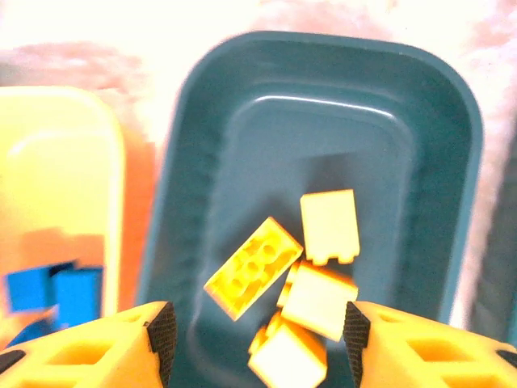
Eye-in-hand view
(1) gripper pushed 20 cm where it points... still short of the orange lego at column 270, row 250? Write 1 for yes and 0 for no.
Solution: 0
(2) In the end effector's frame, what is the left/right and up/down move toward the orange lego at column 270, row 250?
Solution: right 0.8 cm, then down 5.3 cm
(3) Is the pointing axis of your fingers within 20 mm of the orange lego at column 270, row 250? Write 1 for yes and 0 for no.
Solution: 0
